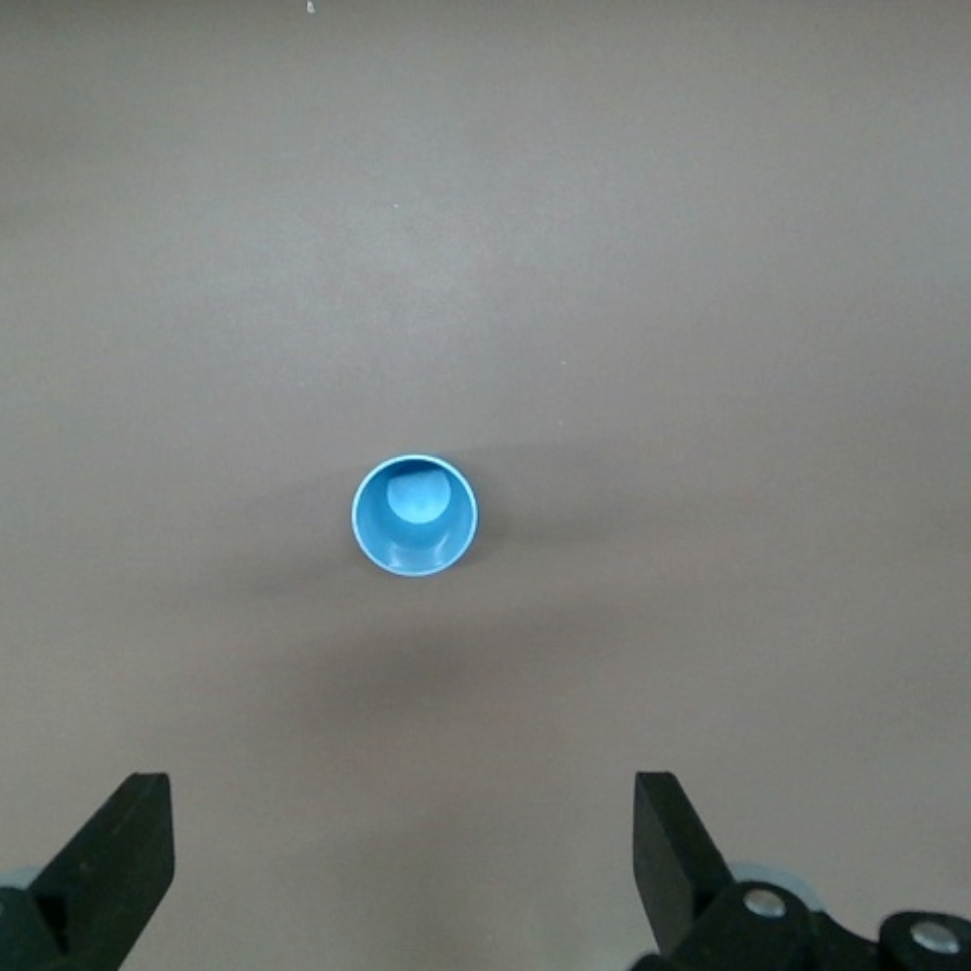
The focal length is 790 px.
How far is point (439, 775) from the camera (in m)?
0.63
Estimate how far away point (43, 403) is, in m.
0.57
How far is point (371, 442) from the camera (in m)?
0.58
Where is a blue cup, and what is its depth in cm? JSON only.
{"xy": [415, 514], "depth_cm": 58.3}
